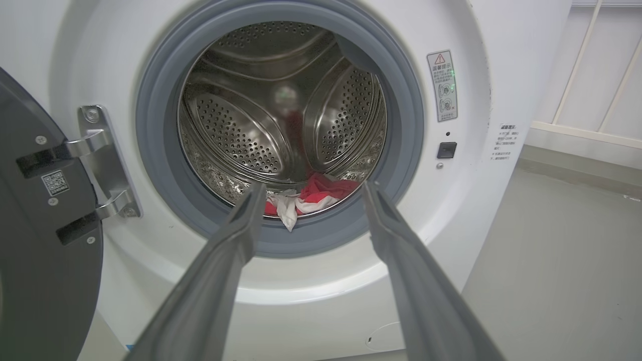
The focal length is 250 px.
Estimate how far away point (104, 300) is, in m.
0.36
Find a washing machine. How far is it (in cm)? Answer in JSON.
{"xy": [199, 124], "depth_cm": 66.7}
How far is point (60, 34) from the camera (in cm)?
21.1
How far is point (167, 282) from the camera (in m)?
0.36
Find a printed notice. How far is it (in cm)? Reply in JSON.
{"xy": [440, 60], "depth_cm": 27.3}
